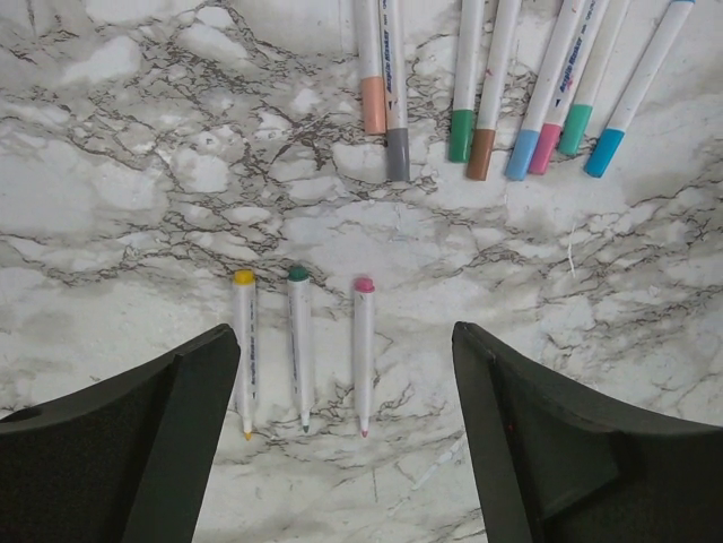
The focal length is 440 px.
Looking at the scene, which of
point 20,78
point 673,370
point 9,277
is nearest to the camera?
point 20,78

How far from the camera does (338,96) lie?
0.25 meters

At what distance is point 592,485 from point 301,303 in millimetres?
220

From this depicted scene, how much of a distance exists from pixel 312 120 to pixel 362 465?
0.23m

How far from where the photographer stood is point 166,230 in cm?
25.2

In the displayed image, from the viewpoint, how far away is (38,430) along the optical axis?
62 millimetres

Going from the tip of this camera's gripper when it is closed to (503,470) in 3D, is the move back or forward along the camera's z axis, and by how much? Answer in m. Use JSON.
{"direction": "back", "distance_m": 0.050}

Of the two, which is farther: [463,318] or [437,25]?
[463,318]

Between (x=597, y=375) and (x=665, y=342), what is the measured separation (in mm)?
64

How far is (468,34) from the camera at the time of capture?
254mm

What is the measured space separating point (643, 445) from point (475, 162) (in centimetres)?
24.3

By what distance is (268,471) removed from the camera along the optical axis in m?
0.30

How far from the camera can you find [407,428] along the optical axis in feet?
1.04

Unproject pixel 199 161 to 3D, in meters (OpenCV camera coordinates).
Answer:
(-0.093, -0.065, 0.247)

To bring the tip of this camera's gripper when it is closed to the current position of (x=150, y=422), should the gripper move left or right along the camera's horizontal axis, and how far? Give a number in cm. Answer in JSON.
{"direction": "left", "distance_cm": 3.6}

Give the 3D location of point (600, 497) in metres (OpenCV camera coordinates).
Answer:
(0.033, 0.031, 0.061)

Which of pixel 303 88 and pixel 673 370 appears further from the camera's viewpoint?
pixel 673 370

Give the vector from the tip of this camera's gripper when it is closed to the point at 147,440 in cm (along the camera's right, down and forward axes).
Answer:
(-3.6, 1.4, -6.3)

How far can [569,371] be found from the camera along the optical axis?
0.33 metres

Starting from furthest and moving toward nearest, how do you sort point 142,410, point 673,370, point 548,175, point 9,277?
point 673,370
point 548,175
point 9,277
point 142,410

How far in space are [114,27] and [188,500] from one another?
23.2cm

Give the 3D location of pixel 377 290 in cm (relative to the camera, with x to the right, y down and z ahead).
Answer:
(0.8, 0.8, 28.7)

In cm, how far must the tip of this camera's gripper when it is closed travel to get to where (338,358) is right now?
14.8

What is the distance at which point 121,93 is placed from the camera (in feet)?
0.76

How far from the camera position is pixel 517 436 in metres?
0.09

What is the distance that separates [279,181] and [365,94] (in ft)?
0.23

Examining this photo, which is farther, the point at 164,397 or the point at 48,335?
the point at 48,335
